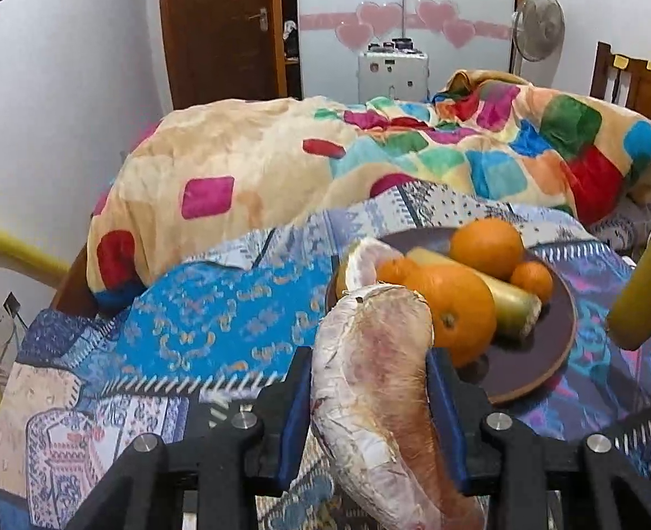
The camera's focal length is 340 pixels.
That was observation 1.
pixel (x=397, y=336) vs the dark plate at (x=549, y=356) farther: the dark plate at (x=549, y=356)
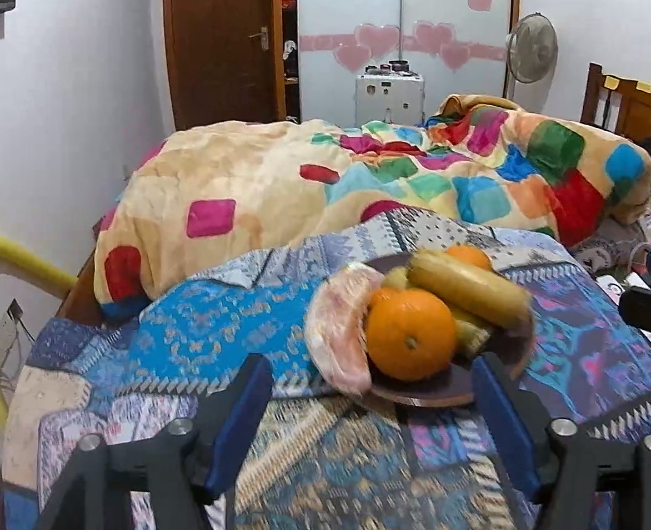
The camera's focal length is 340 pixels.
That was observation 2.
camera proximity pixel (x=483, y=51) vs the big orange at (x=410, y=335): the big orange at (x=410, y=335)
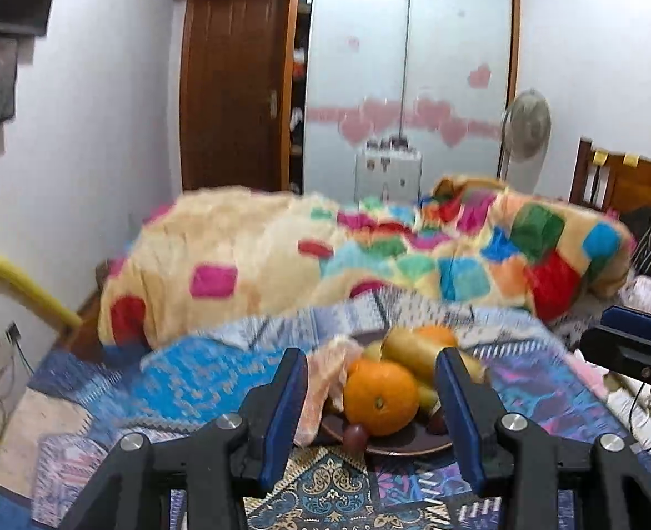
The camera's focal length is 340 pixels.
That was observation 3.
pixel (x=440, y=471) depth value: 24.1 cm
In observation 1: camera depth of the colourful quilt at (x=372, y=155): 52.8 cm
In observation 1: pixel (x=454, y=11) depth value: 153.3 cm
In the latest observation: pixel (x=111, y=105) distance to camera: 150.5 cm
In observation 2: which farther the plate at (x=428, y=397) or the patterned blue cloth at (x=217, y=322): the patterned blue cloth
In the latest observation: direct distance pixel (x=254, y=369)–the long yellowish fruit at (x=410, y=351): 18.1 cm
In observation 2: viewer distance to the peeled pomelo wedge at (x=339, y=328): 25.0 cm
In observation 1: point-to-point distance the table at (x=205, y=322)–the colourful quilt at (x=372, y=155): 37.9 cm
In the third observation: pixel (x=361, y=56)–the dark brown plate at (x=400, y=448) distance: 213.9 cm
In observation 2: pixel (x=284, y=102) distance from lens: 185.1 cm
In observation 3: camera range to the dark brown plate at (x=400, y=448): 25.6 cm
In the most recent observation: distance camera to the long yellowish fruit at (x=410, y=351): 30.4 cm
